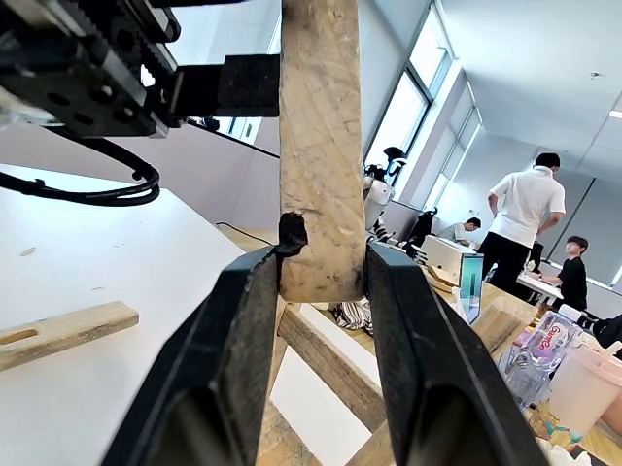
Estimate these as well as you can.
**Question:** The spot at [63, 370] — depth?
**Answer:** 28.8cm

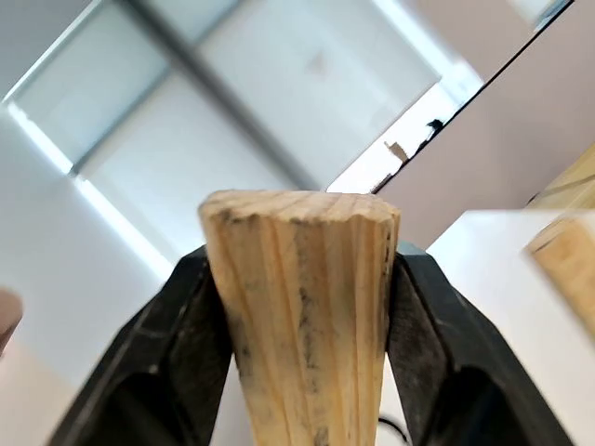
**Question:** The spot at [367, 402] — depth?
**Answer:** 8.1cm

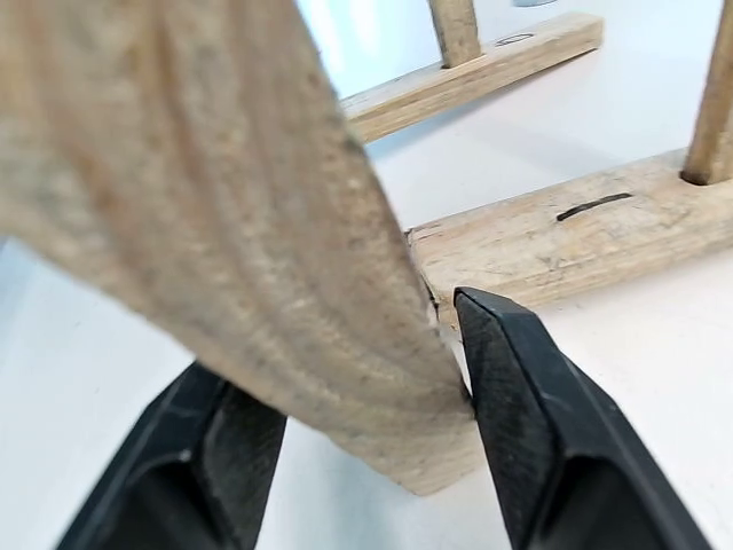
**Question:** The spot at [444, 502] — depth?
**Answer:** 9.8cm

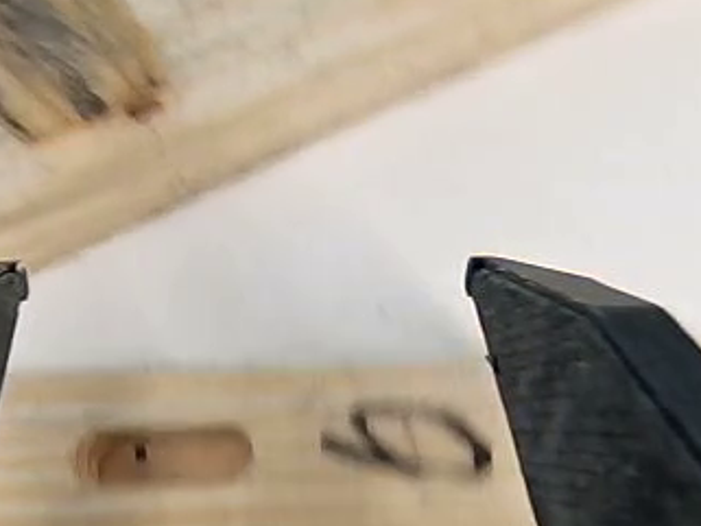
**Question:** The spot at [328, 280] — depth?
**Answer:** 15.4cm

